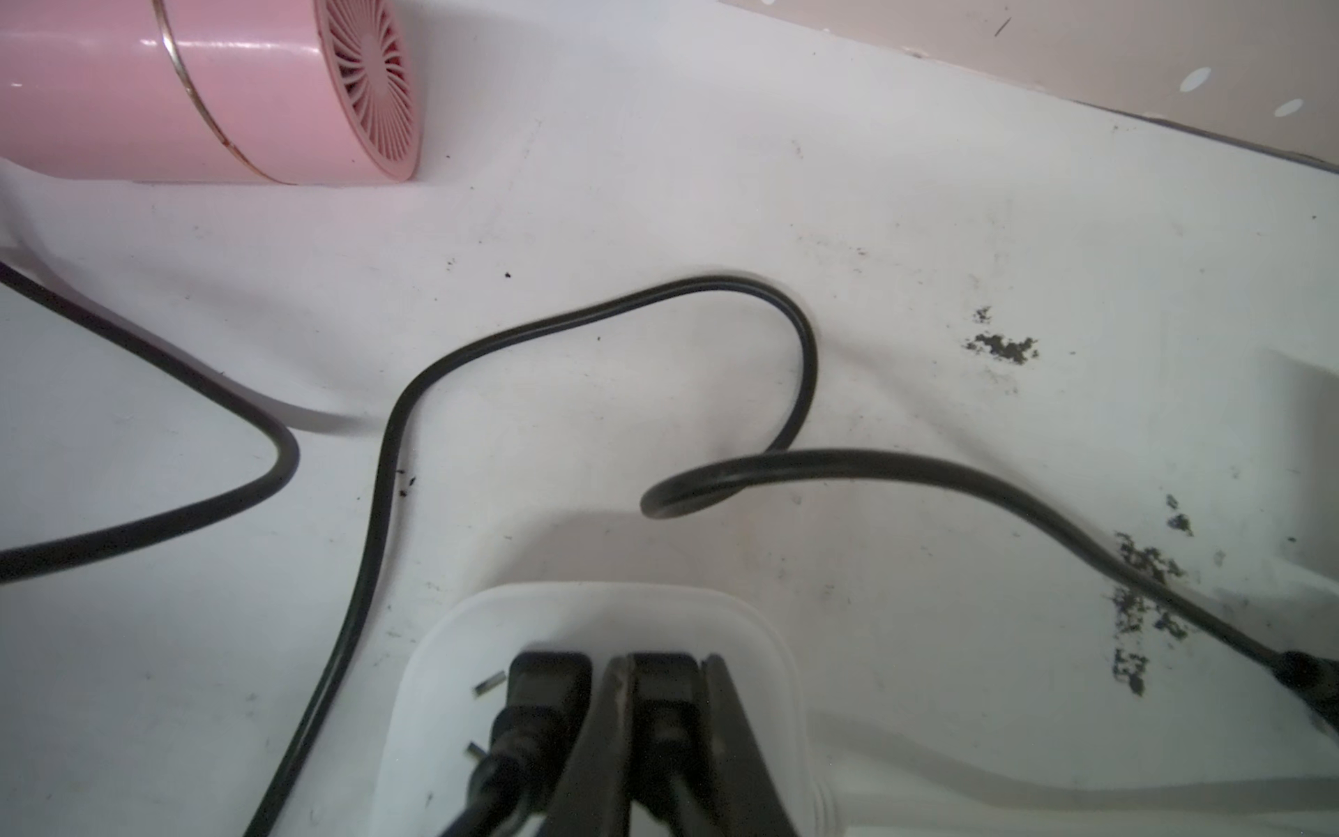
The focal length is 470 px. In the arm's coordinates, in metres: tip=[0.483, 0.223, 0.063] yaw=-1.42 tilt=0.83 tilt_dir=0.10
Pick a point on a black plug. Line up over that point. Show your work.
Black plug: at (663, 688)
Where the gripper would land: (669, 681)
Offset right in the image ≈ -0.001 m
Offset up in the image ≈ 0.000 m
Image right, in the arm's axes = (cos(yaw), sin(yaw)) = (cos(-1.42), sin(-1.42)) = (0.150, -0.989)
Image up, in the arm's axes = (-sin(yaw), cos(yaw)) = (0.989, 0.150)
Move = offset right * image right + offset up * image up = -0.001 * (0.150, -0.989) + 0.000 * (0.989, 0.150) = (0.000, 0.001) m
Goal = tip + move = (0.483, 0.223) + (0.000, 0.001) = (0.483, 0.224) m
Length of the move = sqrt(0.000^2 + 0.001^2) = 0.001 m
Already lined up (within 0.02 m)? 0.001 < 0.02, so yes
